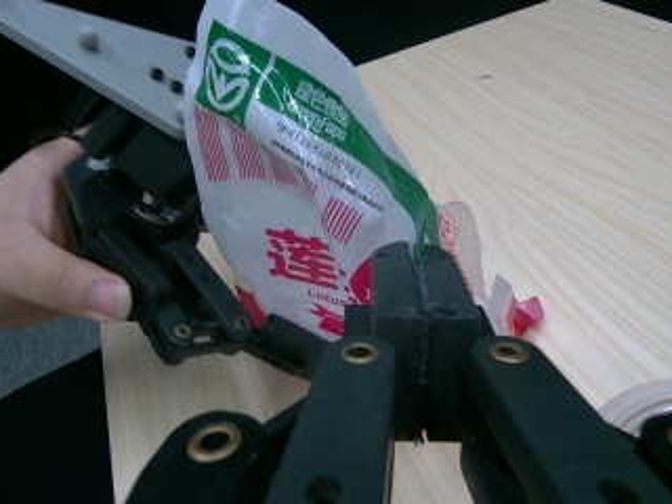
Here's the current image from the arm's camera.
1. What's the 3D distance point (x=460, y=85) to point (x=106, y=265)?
14.5 inches
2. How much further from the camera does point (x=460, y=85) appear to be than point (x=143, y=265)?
10.1 inches
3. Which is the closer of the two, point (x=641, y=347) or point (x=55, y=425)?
point (x=641, y=347)
